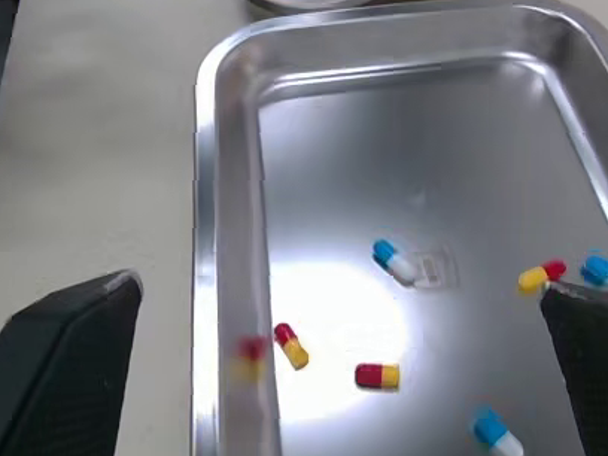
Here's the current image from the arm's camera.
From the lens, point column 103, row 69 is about 35.1 cm away.
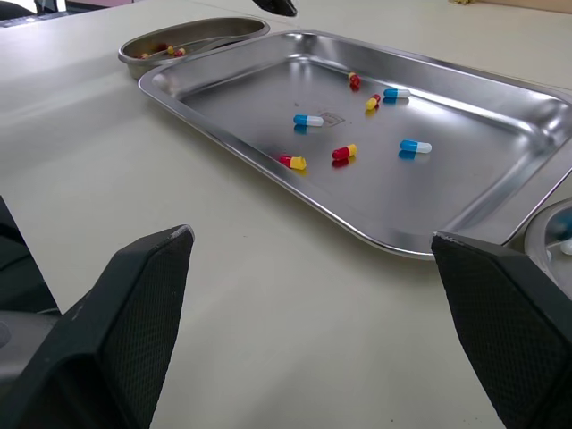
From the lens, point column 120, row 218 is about 20.6 cm away.
